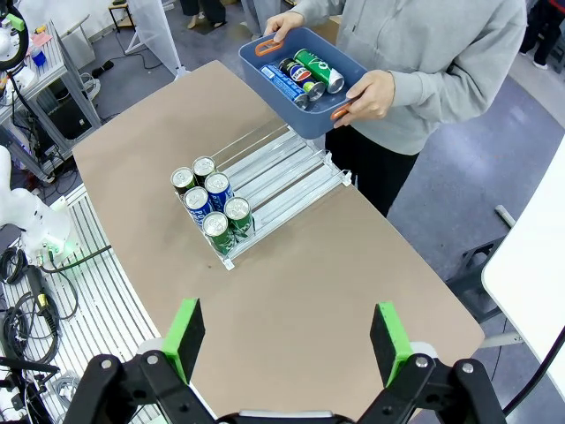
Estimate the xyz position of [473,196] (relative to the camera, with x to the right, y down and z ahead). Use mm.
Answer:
(1248, -150, 1806)

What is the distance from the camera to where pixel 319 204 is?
77.9 centimetres

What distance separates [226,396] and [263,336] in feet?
0.522

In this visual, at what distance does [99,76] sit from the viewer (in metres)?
2.278

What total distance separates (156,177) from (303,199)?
0.403 m

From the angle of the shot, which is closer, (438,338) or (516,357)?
(438,338)

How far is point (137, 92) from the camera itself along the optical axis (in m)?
2.150

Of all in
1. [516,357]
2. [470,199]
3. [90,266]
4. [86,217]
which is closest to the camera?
[90,266]

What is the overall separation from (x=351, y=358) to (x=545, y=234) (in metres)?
0.721

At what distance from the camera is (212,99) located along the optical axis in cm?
93.3

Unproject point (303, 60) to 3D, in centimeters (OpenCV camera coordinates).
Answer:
(5.0, -37.1, 67.7)

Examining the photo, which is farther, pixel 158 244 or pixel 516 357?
pixel 516 357

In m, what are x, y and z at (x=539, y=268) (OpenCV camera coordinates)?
(0.754, 0.142, 0.702)

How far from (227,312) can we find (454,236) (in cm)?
154.4

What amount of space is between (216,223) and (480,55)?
63.6 centimetres

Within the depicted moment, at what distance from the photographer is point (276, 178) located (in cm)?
80.5

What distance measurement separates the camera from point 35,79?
1259 mm

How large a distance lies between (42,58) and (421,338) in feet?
7.339

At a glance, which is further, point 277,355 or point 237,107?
point 237,107

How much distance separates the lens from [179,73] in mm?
1982

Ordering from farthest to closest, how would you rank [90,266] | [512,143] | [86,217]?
[512,143]
[86,217]
[90,266]

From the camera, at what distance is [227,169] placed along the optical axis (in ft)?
2.684

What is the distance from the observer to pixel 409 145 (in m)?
0.807
